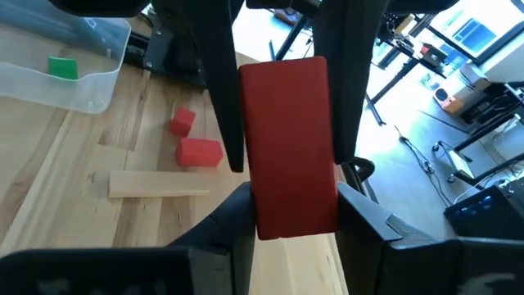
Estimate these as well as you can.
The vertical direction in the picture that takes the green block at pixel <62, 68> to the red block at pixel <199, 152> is down.
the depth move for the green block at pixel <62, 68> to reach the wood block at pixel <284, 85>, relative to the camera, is closer
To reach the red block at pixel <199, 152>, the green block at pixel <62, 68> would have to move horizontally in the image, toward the right.
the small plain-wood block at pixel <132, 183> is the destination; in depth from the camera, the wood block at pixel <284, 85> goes farther
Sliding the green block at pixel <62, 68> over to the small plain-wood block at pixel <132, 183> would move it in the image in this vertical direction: down.
